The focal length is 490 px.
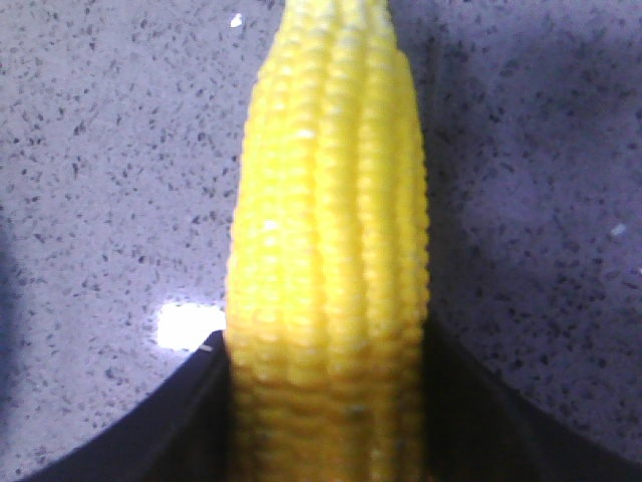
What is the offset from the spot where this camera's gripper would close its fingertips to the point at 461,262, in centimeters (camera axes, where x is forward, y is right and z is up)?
(2.4, 3.8, 2.2)

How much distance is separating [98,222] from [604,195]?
15.2 centimetres

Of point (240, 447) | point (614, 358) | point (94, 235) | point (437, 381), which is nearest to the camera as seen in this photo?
point (240, 447)

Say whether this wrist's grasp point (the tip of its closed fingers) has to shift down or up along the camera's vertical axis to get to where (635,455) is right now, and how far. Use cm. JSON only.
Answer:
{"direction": "down", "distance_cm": 2.7}

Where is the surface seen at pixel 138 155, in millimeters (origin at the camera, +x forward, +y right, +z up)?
(161, -58, 24)

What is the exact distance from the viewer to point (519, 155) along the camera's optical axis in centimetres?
13.8

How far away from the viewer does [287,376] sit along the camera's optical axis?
0.303 feet

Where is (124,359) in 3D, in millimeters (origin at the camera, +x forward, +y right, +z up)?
(160, -62, -42)

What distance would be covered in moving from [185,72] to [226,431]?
0.120 metres

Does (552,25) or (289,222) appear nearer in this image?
(289,222)

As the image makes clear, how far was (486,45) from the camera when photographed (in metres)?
0.141

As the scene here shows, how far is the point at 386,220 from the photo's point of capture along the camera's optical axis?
9.9 cm

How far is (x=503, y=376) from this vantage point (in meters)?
0.138

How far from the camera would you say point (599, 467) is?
63 mm

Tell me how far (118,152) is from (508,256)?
0.410 ft

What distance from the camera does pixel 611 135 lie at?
134 millimetres

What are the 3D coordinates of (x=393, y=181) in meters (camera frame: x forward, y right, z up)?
(0.102, 0.016, 0.010)

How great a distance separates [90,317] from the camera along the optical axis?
16.3cm

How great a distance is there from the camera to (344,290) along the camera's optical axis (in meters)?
0.094

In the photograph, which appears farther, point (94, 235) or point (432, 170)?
point (94, 235)

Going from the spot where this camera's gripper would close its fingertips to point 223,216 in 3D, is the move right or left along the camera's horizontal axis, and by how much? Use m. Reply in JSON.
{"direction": "left", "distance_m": 0.033}

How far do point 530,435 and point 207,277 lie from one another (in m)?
0.108

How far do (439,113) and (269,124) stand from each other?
0.060 m

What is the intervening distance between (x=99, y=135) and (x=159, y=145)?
0.072 feet

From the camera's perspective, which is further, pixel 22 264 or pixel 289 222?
pixel 22 264

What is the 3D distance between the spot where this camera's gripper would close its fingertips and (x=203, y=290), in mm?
57

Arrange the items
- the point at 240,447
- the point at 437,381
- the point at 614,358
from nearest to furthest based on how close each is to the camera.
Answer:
the point at 240,447
the point at 437,381
the point at 614,358
